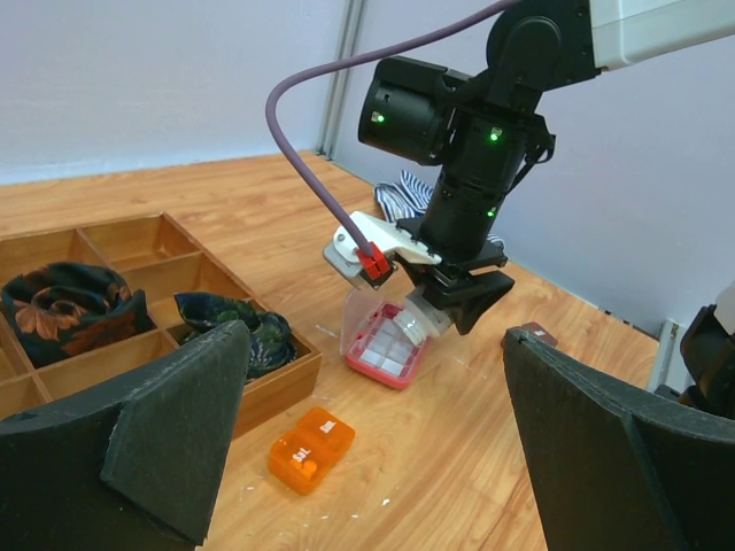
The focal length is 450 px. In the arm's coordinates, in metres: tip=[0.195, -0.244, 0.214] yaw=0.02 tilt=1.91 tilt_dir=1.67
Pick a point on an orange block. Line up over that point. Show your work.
Orange block: at (304, 454)
Spot straight below the gripper: below the picture
Error right in the picture ≈ -0.006 m
Error up in the picture ≈ 0.089 m
Picture right, in the arm's axes = (cos(yaw), sin(yaw)) = (cos(0.02), sin(0.02)) = (1.000, 0.020)
Picture up, in the arm's axes = (-sin(yaw), cos(yaw)) = (-0.020, 1.000)
Move = error right · picture right + error up · picture up = -0.006 · (1.000, 0.020) + 0.089 · (-0.020, 1.000) = (-0.008, 0.089) m
New position = tip + move = (0.195, -0.244) + (-0.008, 0.089) = (0.187, -0.155) m
Distance to move = √((-0.008)² + 0.089²) = 0.089 m
Lined up to begin with (within 0.02 m)? 0.089 ≥ 0.02, so no
